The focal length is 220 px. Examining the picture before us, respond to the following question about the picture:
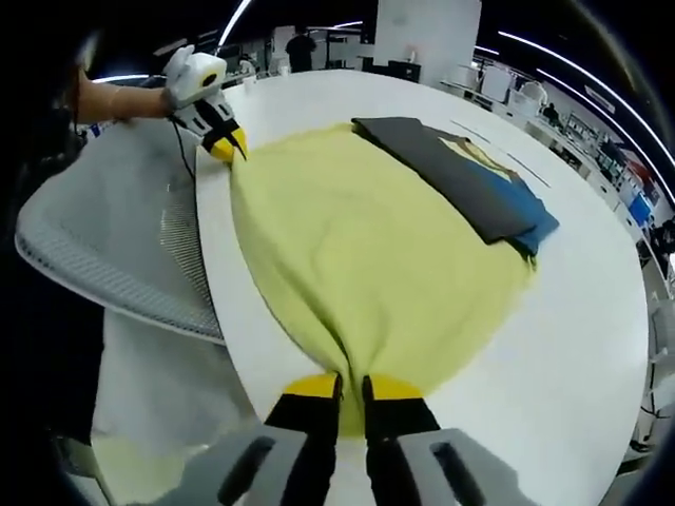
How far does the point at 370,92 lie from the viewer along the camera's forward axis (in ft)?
1.846

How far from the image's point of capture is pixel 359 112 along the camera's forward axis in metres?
0.386

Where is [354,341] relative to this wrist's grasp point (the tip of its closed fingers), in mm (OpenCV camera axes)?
(-7, -15, 0)

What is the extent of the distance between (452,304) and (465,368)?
4.7 cm

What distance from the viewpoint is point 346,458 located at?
0.293ft

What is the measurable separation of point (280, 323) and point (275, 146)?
266 mm

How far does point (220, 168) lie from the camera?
251 millimetres

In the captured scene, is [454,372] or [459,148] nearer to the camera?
[454,372]

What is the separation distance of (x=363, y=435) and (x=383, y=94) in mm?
820

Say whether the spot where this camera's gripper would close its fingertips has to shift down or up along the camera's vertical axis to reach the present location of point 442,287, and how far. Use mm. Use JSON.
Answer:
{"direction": "up", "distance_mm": 44}

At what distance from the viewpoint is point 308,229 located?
0.588 feet

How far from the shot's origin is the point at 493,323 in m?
0.136

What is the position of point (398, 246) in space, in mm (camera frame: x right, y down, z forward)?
(39, -21, 172)

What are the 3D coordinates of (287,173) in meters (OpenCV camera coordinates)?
(-0.069, -0.113, 0.230)

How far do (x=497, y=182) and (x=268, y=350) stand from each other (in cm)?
33.4

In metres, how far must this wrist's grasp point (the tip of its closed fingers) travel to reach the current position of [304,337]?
0.041

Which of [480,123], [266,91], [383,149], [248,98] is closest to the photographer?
[383,149]

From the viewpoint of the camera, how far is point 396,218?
0.624 ft

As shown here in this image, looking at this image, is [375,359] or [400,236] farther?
[400,236]

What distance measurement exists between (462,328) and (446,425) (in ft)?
0.215

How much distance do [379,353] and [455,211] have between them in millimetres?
162

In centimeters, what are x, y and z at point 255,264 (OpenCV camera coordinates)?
(-7.1, -0.6, 16.0)

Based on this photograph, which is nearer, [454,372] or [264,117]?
[454,372]

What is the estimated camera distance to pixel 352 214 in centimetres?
19.1

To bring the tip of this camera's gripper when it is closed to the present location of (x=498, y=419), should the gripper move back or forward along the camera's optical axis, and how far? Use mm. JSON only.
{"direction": "back", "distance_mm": 31}

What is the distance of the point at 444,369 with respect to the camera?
118mm

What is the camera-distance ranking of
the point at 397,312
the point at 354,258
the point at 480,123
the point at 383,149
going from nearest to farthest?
the point at 397,312 → the point at 354,258 → the point at 383,149 → the point at 480,123
